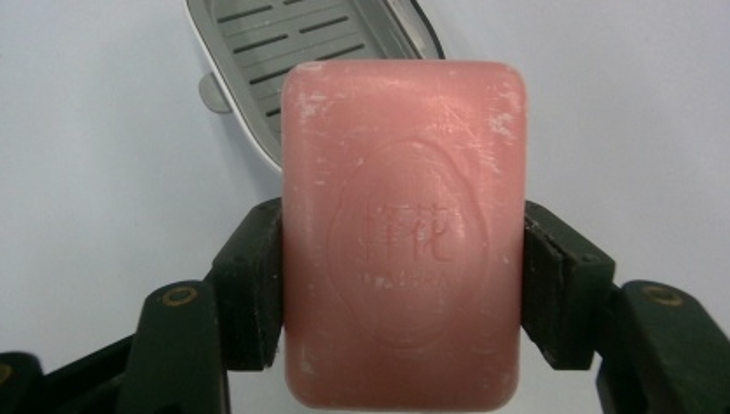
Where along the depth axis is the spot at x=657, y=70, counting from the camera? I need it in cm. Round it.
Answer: 20 cm
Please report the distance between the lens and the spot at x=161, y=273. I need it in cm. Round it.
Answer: 19 cm
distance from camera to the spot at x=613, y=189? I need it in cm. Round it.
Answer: 19 cm
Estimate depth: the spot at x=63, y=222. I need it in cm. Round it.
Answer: 20 cm
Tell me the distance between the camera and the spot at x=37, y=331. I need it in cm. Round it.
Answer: 19 cm
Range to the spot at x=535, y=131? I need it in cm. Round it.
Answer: 20 cm
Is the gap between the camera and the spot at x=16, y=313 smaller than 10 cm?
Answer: nope
